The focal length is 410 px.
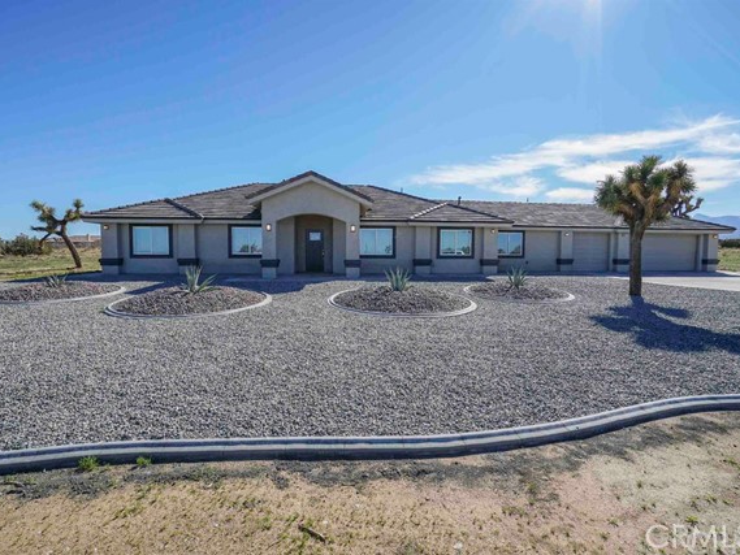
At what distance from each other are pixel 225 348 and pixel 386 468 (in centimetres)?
510

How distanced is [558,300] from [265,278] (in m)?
12.9

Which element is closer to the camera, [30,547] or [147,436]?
[30,547]

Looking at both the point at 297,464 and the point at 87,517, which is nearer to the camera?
the point at 87,517

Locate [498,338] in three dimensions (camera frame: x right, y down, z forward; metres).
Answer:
(2.89, 1.37, 9.08)

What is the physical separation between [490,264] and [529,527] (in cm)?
2053

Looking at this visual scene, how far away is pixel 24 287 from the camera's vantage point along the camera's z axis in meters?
14.2

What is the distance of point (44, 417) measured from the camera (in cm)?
511

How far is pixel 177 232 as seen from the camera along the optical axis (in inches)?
847

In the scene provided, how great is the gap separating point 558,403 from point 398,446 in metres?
2.58

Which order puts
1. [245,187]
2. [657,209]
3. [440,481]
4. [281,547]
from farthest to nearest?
[245,187], [657,209], [440,481], [281,547]

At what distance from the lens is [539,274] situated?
23404 mm

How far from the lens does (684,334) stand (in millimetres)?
9686

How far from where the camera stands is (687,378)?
662 cm

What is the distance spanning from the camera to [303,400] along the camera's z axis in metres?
5.64

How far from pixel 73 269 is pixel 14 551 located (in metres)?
27.0

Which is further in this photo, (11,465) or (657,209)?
(657,209)

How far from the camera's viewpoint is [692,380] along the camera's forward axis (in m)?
6.56

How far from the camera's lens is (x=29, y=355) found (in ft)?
25.2

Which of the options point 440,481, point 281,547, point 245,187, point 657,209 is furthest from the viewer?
point 245,187

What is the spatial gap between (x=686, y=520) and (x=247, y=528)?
3.64m

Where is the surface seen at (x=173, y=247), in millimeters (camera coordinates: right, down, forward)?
(-10400, -1584, 21653)

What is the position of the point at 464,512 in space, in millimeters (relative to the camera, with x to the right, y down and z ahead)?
(809, 2004, 3448)
